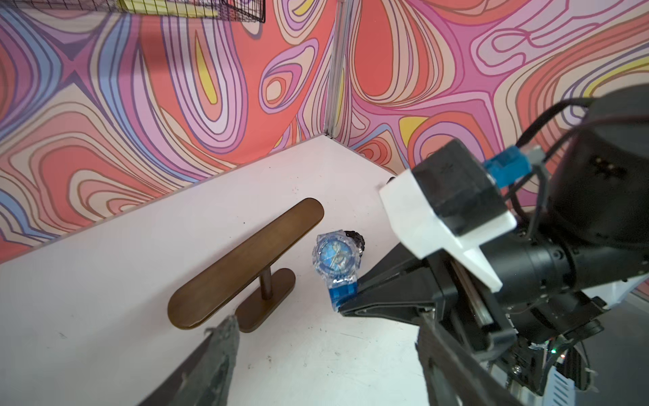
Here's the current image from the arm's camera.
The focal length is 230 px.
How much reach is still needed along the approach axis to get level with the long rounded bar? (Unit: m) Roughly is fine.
0.17
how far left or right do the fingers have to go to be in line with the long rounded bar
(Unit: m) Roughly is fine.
0.10 left
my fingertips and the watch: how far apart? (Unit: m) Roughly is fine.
0.09
